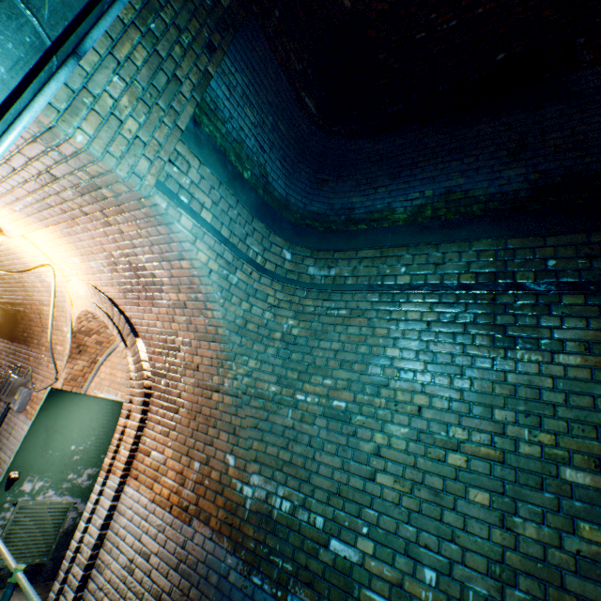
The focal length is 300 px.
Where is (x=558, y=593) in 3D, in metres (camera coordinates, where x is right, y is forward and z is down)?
(1.46, 1.70, 1.66)

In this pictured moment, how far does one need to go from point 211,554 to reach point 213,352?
184 centimetres

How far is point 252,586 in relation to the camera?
2.49m

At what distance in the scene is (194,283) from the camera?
301 cm

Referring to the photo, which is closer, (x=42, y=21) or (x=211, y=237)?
(x=42, y=21)

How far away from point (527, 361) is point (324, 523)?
2025mm

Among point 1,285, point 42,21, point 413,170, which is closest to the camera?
point 42,21

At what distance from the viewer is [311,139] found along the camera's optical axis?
419cm

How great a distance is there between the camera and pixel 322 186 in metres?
4.05

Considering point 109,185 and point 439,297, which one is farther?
point 439,297

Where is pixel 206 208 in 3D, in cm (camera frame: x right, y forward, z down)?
(-89, 283, -86)

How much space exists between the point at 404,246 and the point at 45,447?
4857 millimetres

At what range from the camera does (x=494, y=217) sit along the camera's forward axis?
2.81 metres

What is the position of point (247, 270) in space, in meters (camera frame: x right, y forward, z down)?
(-0.58, 3.28, -0.32)

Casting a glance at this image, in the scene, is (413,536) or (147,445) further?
(147,445)

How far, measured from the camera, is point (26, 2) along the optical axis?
126 cm

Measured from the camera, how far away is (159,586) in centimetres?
289

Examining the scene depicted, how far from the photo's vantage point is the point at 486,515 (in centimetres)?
199

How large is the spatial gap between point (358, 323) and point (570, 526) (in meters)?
1.97

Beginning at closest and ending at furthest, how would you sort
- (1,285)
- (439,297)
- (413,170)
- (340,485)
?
(340,485) < (439,297) < (413,170) < (1,285)

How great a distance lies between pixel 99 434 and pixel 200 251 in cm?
318

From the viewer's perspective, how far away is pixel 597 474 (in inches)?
71.7

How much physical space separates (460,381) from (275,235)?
2.46 m
